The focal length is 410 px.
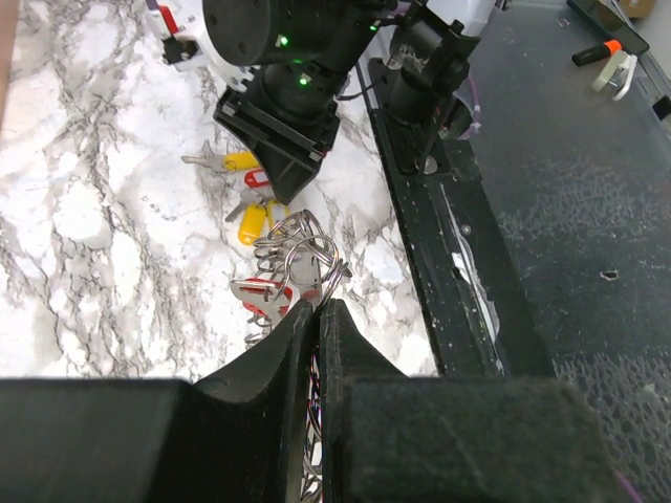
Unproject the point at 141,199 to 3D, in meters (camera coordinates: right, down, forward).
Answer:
(-0.206, -0.060, 0.424)

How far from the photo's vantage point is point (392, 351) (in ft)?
1.352

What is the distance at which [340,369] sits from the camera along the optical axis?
8.3 cm

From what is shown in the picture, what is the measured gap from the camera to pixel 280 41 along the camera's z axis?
0.768 feet

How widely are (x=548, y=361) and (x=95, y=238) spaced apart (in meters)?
0.485

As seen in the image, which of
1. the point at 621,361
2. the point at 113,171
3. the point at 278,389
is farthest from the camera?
the point at 621,361

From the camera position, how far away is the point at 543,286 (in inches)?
19.06

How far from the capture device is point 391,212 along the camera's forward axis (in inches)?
19.09

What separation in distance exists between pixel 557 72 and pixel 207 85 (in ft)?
1.829

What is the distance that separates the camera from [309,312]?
12.6cm

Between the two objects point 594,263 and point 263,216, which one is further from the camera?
point 594,263

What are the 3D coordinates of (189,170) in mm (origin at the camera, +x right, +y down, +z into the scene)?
(-165, -96, 451)

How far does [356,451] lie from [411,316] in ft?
1.353

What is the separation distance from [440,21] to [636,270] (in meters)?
0.399

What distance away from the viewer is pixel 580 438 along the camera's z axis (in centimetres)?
3.2

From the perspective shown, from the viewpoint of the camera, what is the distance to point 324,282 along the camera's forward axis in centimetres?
16.0

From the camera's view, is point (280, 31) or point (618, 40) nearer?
point (280, 31)

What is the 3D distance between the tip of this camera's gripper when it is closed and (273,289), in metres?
0.031

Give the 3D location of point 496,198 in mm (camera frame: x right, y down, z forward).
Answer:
(202, -75, 527)

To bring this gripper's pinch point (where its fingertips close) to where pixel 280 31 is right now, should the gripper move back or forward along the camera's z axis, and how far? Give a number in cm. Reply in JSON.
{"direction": "forward", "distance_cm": 8.1}

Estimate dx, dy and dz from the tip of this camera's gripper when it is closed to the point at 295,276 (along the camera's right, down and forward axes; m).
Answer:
(-0.011, -0.011, 0.021)

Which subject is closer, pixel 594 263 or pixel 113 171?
pixel 113 171

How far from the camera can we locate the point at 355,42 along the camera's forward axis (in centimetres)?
28.8

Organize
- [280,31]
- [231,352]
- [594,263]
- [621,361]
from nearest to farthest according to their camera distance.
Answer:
[280,31] < [231,352] < [621,361] < [594,263]

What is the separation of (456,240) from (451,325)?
0.106 m

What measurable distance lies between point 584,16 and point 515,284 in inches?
23.84

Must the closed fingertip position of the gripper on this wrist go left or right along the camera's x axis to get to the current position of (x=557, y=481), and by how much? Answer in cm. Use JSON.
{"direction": "right", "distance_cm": 2.3}
